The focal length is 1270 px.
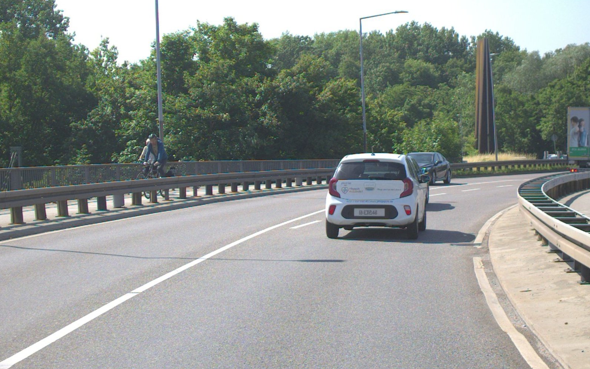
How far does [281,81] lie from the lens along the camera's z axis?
217ft

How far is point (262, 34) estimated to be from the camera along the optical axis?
227ft

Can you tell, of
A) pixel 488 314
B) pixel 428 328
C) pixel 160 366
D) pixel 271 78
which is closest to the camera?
pixel 160 366

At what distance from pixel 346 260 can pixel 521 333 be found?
695 cm

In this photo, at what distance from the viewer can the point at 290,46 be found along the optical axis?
72.1m

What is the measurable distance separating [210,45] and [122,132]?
7401 mm

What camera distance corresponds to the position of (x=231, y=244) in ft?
65.6

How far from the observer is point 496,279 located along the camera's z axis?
14897 mm

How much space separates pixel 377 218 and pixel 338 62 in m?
50.2

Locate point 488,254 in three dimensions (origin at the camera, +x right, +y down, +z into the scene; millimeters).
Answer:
(2801, 1001, 18475)

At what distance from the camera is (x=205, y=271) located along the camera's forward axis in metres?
15.8

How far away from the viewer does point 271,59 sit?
71.3 meters

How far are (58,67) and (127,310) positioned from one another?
65.9 m

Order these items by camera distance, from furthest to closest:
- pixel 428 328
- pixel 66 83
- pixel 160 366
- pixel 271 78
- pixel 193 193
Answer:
pixel 66 83 > pixel 271 78 > pixel 193 193 > pixel 428 328 > pixel 160 366

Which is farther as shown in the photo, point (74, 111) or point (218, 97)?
point (74, 111)

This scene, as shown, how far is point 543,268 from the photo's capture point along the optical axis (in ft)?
50.4

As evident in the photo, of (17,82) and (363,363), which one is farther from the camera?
(17,82)

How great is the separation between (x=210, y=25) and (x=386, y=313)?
62333 mm

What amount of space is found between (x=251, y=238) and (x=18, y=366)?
498 inches

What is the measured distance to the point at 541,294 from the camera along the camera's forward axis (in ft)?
42.2

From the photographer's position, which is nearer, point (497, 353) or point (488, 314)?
point (497, 353)

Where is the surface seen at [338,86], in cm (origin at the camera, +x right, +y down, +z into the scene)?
(230, -516, 6739)

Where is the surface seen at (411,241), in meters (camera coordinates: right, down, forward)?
(1.95, 0.94, 21.37)
